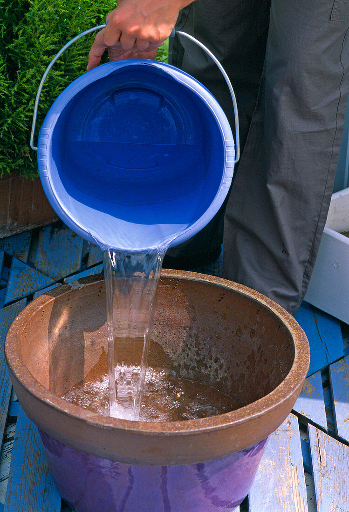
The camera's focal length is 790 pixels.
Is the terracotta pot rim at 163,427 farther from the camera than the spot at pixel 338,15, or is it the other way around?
The spot at pixel 338,15, it's more distant.

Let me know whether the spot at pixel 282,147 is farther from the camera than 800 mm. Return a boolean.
True

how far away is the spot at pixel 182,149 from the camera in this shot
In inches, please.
The depth is 57.7 in.

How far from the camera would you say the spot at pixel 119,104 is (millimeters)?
Maybe 1415 mm.

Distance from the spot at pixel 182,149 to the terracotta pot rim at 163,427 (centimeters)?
Looks like 57.7 cm.

